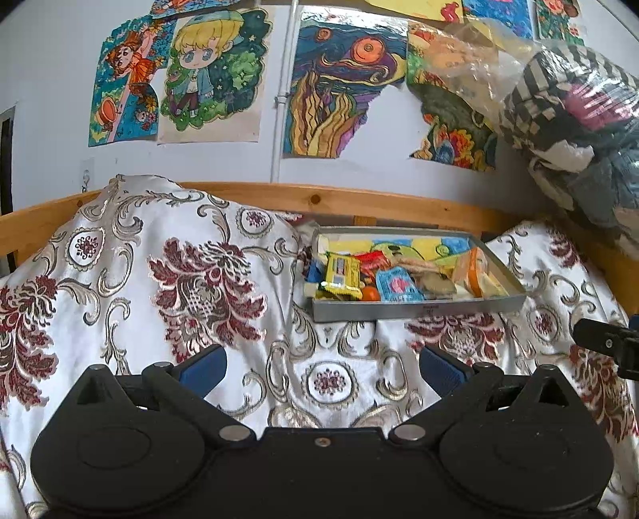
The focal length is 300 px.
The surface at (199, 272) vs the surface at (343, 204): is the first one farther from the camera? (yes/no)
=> No.
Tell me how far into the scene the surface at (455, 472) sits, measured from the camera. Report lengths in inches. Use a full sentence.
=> Relative to the camera, the surface at (455, 472) sits at a depth of 1.7 in.
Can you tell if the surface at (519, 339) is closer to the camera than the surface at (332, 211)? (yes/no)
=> Yes.
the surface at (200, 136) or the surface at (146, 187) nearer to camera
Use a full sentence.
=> Depth-wise, of the surface at (200, 136) and the surface at (146, 187), the nearer is the surface at (146, 187).
